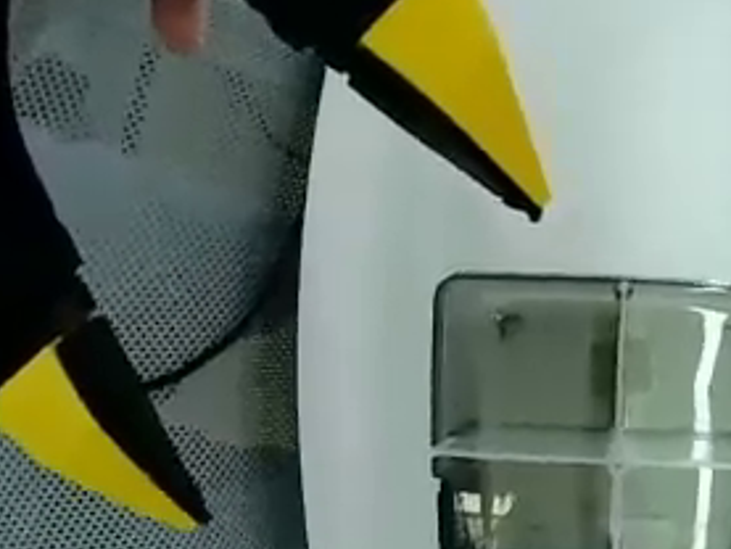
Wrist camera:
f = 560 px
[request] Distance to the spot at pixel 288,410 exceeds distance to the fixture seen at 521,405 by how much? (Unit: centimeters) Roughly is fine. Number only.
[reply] 7
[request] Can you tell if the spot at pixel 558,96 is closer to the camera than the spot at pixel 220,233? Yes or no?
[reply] yes
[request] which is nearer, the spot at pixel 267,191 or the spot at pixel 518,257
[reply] spot at pixel 518,257
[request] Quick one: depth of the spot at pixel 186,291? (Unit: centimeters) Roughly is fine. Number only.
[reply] 25
